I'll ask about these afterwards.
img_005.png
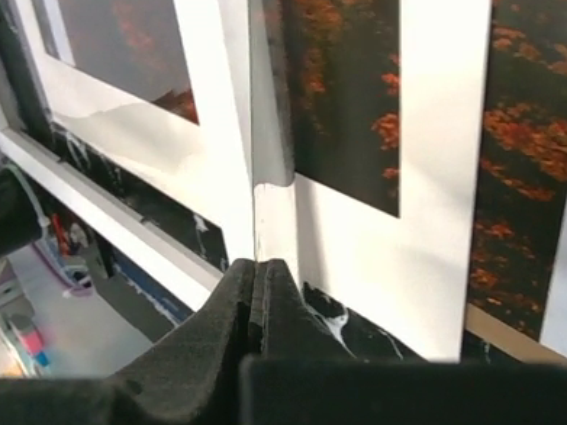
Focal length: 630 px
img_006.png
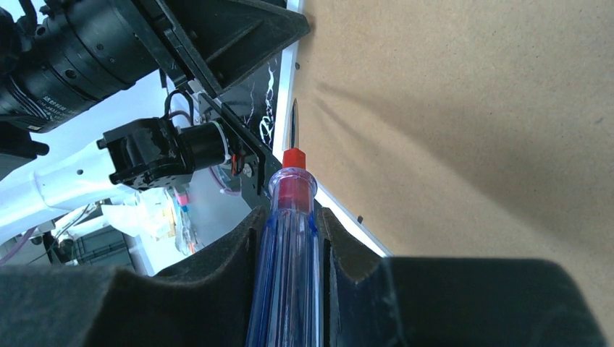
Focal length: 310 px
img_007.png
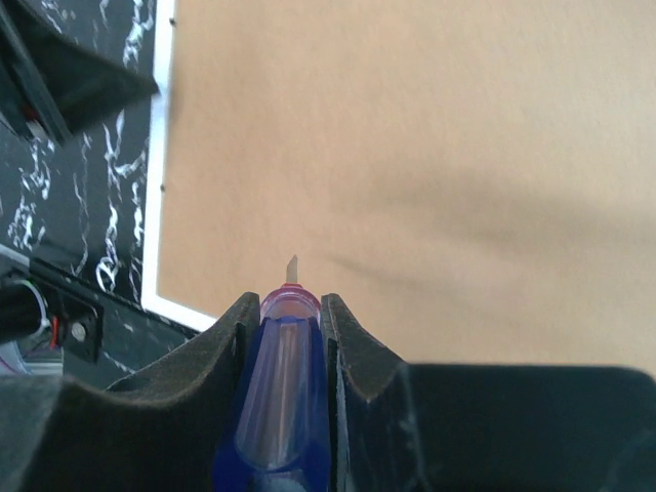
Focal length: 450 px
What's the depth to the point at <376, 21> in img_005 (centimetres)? Close to 16.2 cm.
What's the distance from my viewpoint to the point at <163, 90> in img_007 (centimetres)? Looks like 36.4 cm.
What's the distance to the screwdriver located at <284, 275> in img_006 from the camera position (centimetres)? The depth is 10.8 cm.
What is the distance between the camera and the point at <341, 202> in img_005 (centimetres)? The depth is 20.7 cm.
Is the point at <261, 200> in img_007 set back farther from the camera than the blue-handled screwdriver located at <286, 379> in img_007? Yes.
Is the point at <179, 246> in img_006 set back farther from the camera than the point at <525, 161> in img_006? Yes.
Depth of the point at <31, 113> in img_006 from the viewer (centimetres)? Looks like 20.6 cm.
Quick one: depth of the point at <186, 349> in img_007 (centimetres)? Depth: 9.4 cm.
